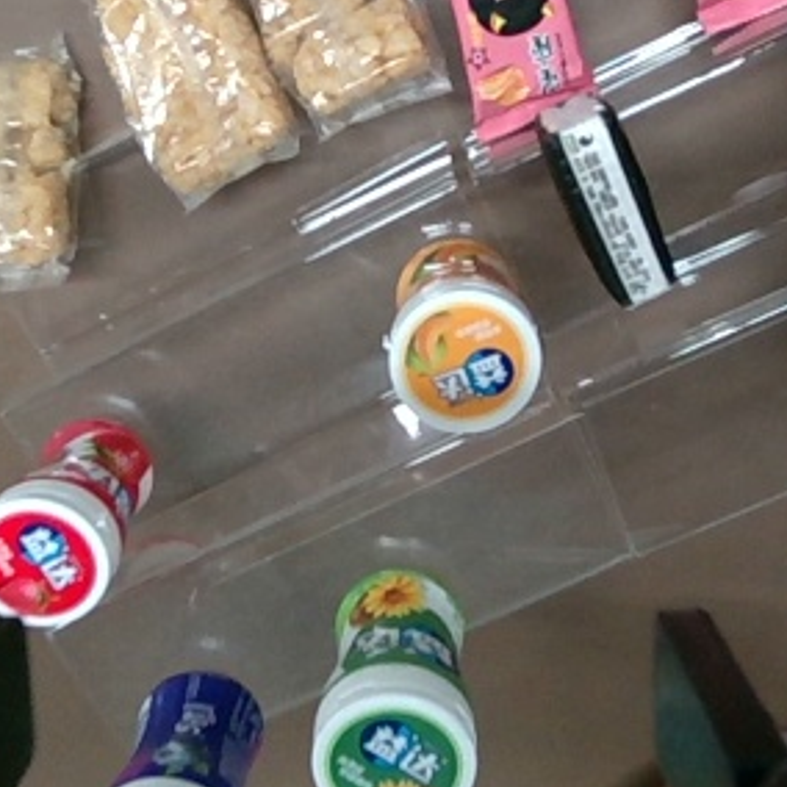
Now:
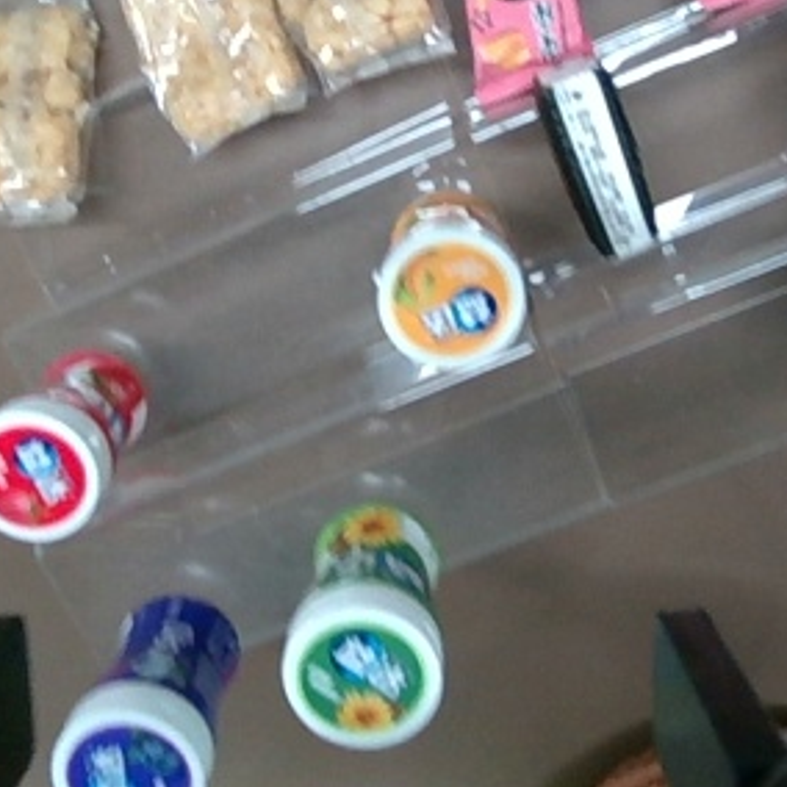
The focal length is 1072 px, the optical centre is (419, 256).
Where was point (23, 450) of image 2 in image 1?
[29, 538]
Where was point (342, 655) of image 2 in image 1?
[372, 744]
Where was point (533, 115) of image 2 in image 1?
[537, 156]
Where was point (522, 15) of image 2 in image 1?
[520, 50]
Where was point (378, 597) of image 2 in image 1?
[405, 678]
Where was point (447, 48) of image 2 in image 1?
[443, 85]
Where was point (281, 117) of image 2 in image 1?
[274, 165]
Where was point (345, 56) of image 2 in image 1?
[337, 100]
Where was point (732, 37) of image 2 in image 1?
[739, 62]
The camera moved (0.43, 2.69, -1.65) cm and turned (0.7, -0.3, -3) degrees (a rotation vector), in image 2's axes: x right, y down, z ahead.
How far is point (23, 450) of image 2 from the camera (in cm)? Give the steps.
Same point in image 1: (29, 538)
Lens distortion: small
With the camera's turn undone = (29, 538) rotated by (-0.7, 0.3, 3) degrees = (20, 531)
Parallax in y = 531 - 450 = 81 px
Pixels from centre = 531 - 256 = 275 px
Depth = (focal length * move down - pixels from centre * move ahead) / parallax = (1072 * 2.69 - 275 * (-1.65)) / 81 = (2883.68 - (-453.75)) / 81 = 3337.43 / 81 = 41.2 cm
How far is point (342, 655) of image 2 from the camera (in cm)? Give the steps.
Same point in image 1: (372, 744)
Lens distortion: small
With the camera's turn undone = (372, 744) rotated by (-0.7, 0.3, 3) degrees = (351, 757)
Parallax in y = 757 - 655 = 102 px
Pixels from centre = 757 - 256 = 501 px
Depth = (focal length * move down - pixels from centre * move ahead) / parallax = (1072 * 2.69 - 501 * (-1.65)) / 102 = (2883.68 - (-826.65)) / 102 = 3710.33 / 102 = 36.4 cm
